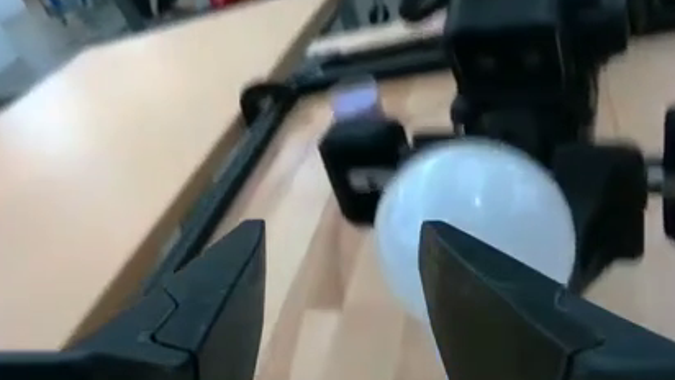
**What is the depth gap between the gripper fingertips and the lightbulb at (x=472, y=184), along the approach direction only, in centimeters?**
6

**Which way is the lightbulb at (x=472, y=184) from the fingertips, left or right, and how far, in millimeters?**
47 right

